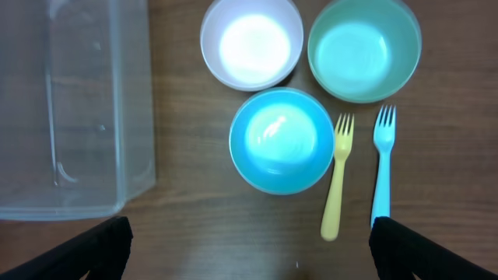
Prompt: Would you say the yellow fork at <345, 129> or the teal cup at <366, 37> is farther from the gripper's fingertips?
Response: the teal cup

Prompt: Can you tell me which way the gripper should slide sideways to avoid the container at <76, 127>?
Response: right

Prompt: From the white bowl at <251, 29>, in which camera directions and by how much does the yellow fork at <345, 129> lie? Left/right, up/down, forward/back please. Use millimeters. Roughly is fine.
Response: right 118 mm, down 132 mm and back 12 mm

